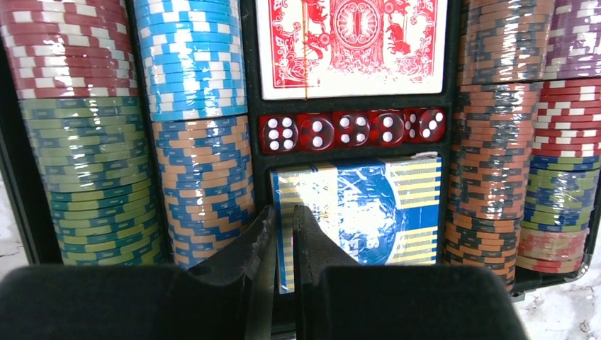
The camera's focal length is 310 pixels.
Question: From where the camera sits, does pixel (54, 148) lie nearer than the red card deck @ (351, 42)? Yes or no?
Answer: Yes

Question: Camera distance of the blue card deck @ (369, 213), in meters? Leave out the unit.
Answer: 0.158

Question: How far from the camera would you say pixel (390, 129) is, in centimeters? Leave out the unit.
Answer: 15.1

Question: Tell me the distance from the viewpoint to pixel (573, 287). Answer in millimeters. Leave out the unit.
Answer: 242

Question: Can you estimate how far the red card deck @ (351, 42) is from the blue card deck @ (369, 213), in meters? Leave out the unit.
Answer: 0.083

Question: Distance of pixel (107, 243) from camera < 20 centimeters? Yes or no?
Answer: Yes

